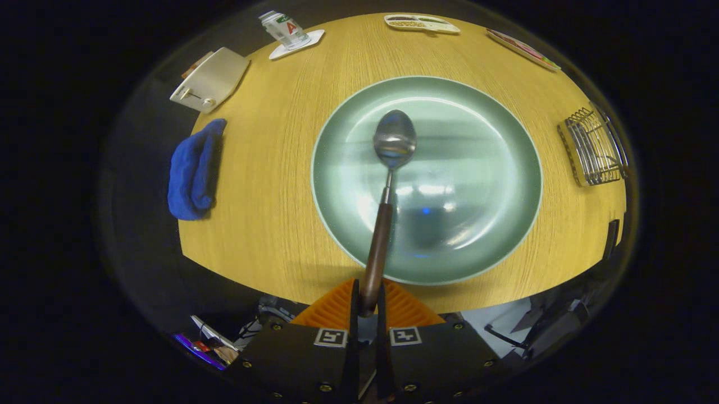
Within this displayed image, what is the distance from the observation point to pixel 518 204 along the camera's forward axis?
0.406ft

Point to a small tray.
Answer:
(421, 23)

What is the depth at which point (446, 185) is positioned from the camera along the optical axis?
151 mm

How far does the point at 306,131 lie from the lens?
0.193 m

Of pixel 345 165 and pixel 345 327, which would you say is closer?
pixel 345 327

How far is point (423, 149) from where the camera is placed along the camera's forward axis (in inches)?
6.14

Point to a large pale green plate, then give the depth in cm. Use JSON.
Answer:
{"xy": [494, 168], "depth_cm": 13.6}

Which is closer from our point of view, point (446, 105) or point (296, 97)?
point (446, 105)

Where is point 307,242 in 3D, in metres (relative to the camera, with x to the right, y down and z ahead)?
(-0.060, 0.040, 0.185)

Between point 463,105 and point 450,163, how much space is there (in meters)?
0.077

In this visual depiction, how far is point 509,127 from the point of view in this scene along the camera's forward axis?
0.115m

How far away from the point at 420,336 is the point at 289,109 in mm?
296

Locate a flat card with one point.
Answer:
(522,49)

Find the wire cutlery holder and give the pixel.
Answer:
(595, 147)

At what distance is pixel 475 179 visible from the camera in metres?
0.143

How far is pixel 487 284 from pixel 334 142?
224 millimetres

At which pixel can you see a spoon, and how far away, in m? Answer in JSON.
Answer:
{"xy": [387, 185], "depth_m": 0.152}

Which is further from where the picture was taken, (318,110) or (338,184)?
(318,110)

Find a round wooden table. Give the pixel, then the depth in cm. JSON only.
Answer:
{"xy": [269, 185], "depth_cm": 20.1}

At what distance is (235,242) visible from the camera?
0.215 meters

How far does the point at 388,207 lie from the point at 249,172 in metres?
0.198

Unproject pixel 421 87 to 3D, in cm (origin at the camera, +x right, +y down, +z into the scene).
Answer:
(5.7, -14.2, 14.1)

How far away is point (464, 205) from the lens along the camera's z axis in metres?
0.146
